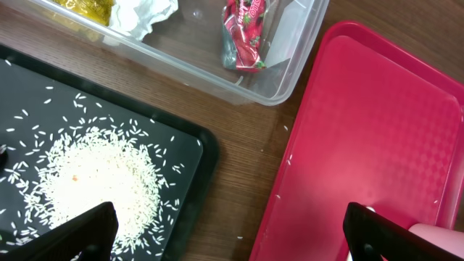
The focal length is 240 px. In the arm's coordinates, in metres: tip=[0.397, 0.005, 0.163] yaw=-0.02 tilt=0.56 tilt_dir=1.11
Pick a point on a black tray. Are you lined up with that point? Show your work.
Black tray: pixel (196, 148)
Where the gripper would land: (191, 167)
Offset right in the image ≈ 0.005 m
Offset up in the image ≈ 0.022 m
Image right, in the arm's axes = (cos(yaw), sin(yaw)) = (cos(-0.02), sin(-0.02)) = (1.000, -0.020)
Image up, in the arm's axes = (-sin(yaw), cos(yaw)) = (0.020, 1.000)
Move = offset right × image right + offset up × image up = 0.005 × (1.000, -0.020) + 0.022 × (0.020, 1.000) = (0.005, 0.022) m
New position = tip + move = (0.397, 0.005) + (0.005, 0.022) = (0.402, 0.027) m
Length of the move = √(0.005² + 0.022²) = 0.023 m
Lined up (within 0.02 m)? 0.023 ≥ 0.02, so no
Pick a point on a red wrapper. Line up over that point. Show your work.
Red wrapper: pixel (245, 11)
Where the gripper would land: (191, 167)
Offset right in the image ≈ 0.051 m
Offset up in the image ≈ 0.169 m
Image right, in the arm's axes = (cos(yaw), sin(yaw)) = (cos(-0.02), sin(-0.02)) = (1.000, -0.020)
Image up, in the arm's axes = (-sin(yaw), cos(yaw)) = (0.020, 1.000)
Move = offset right × image right + offset up × image up = 0.051 × (1.000, -0.020) + 0.169 × (0.020, 1.000) = (0.054, 0.168) m
New position = tip + move = (0.397, 0.005) + (0.054, 0.168) = (0.451, 0.173) m
Length of the move = √(0.054² + 0.168²) = 0.176 m
Lined up before moving (within 0.02 m)? 0.176 ≥ 0.02, so no
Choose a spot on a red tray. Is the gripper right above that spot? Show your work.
Red tray: pixel (374, 155)
Where the gripper would land: (191, 167)
Offset right in the image ≈ 0.252 m
Offset up in the image ≈ 0.012 m
Image right, in the arm's axes = (cos(yaw), sin(yaw)) = (cos(-0.02), sin(-0.02)) = (1.000, -0.020)
Image up, in the arm's axes = (-sin(yaw), cos(yaw)) = (0.020, 1.000)
Move = offset right × image right + offset up × image up = 0.252 × (1.000, -0.020) + 0.012 × (0.020, 1.000) = (0.252, 0.007) m
New position = tip + move = (0.397, 0.005) + (0.252, 0.007) = (0.649, 0.012) m
Length of the move = √(0.252² + 0.007²) = 0.252 m
Lined up (within 0.02 m)? 0.252 ≥ 0.02, so no
